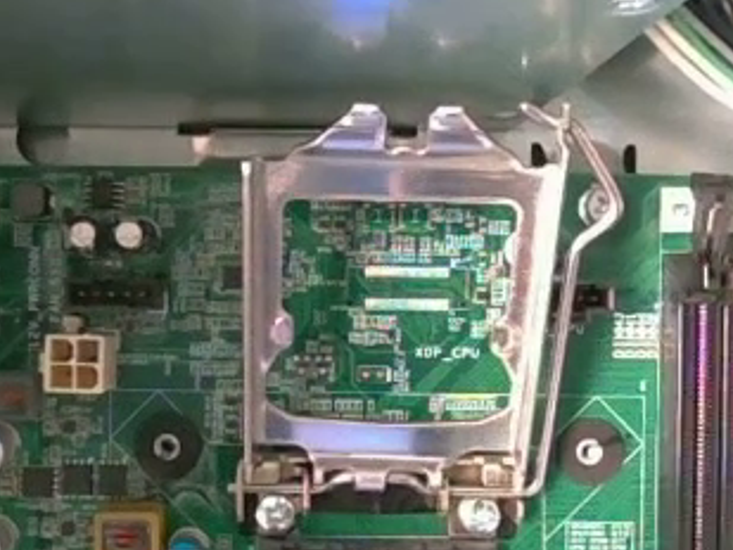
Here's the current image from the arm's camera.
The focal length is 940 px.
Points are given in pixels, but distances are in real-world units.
What's the as-the-crow-flies distance from the spot at 328,216 to the spot at 627,98? Tell me briefly.
About 6.1 cm.
What depth does the camera see the spot at 328,216 at? Answer in a sentence.
It's about 16.6 cm away.
distance from camera to the spot at 627,98? Tell me briefly.
Roughly 18.0 cm.
what depth is the spot at 620,129 at
Tell me briefly.
Maybe 18.0 cm.
What's the distance from my viewpoint to the spot at 236,188? Tell me briefly.
Estimated at 16.5 cm.
What's the distance between the spot at 651,435 and the spot at 561,342? Tell me briefly.
~2.7 cm
How far away does the spot at 32,136 sit from the point where this was shot? Tell me briefly.
Roughly 17.1 cm.
